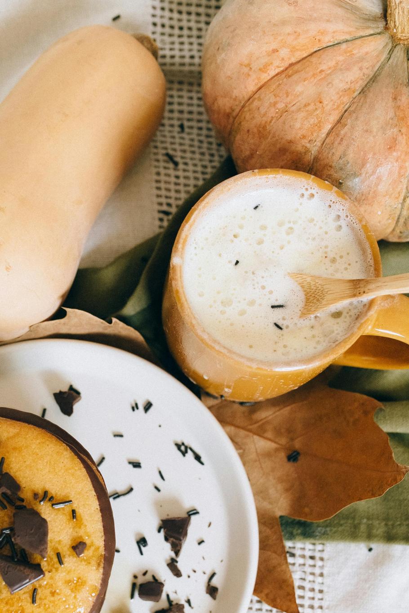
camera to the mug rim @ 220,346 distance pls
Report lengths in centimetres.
Approximately 31.5 cm.
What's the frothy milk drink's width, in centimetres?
I'd estimate 7.6 cm.
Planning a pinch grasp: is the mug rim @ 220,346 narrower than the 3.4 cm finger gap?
No.
